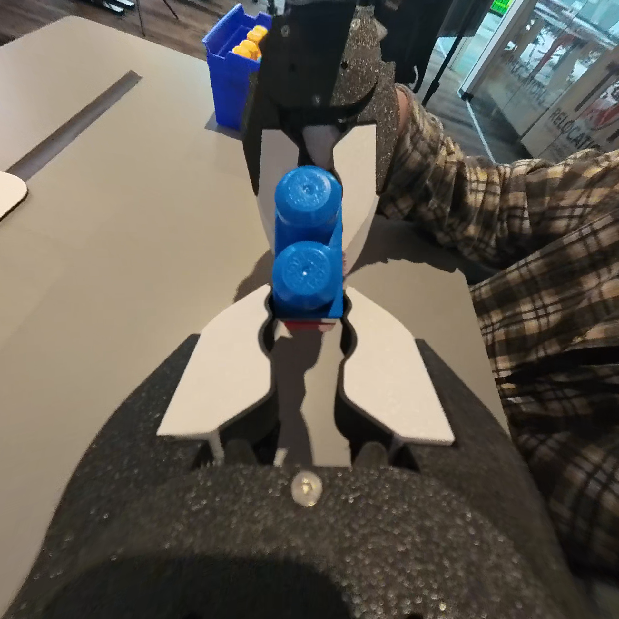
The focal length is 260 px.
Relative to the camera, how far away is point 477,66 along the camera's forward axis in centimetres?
304.0

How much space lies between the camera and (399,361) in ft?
0.276

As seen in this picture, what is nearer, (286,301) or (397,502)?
(397,502)

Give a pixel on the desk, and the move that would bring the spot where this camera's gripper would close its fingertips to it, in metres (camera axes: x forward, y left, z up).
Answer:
(134,234), offset (0.148, 0.196, 0.075)

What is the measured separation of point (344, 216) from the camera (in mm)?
166

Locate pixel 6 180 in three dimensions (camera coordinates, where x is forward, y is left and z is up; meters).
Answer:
(0.280, 0.326, 0.140)

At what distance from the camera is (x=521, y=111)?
102.50 inches

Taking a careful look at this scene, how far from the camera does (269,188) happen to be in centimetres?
17.0

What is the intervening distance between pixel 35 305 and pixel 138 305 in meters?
0.080

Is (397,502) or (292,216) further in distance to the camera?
(292,216)

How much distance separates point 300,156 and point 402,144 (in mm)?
155

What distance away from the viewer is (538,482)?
0.896ft

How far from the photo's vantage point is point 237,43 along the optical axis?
0.455 meters

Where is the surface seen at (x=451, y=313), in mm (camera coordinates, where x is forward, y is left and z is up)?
(360, -197, -6)

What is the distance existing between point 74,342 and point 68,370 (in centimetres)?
2.6

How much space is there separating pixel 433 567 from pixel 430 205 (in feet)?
1.215

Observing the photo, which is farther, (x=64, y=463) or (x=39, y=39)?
(x=39, y=39)

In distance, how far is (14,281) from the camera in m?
0.236
